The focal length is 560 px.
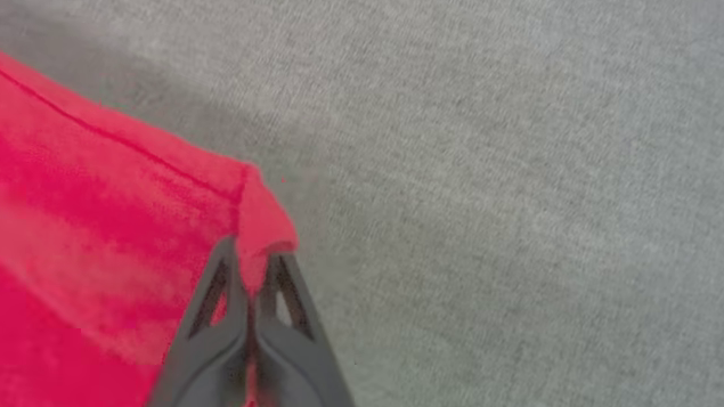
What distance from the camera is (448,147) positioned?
0.690 ft

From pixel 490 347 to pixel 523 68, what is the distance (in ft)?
0.337

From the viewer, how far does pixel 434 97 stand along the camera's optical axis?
21.5 centimetres

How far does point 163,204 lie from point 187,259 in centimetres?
1.8

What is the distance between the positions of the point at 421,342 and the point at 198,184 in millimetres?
88

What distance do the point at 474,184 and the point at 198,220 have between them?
3.85 inches

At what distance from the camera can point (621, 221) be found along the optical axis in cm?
21.5

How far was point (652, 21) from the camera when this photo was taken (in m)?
0.244

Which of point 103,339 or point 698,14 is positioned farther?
point 698,14

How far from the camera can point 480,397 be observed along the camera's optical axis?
0.634 ft

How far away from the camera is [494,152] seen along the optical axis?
0.213 m

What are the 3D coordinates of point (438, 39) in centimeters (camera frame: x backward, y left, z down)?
(-22.2, -2.9, -6.3)

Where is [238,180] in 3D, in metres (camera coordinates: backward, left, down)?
(-0.171, 0.037, -0.007)

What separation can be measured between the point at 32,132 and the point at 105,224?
1.52 inches

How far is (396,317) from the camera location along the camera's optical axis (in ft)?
0.636

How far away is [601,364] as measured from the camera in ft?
0.663

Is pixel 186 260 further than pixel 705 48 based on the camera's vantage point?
No

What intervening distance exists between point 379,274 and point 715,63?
0.160m

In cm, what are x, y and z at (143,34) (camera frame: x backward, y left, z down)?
(-20.1, 8.2, -6.4)

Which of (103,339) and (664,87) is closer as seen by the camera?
(103,339)

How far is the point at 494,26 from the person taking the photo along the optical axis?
22.8cm
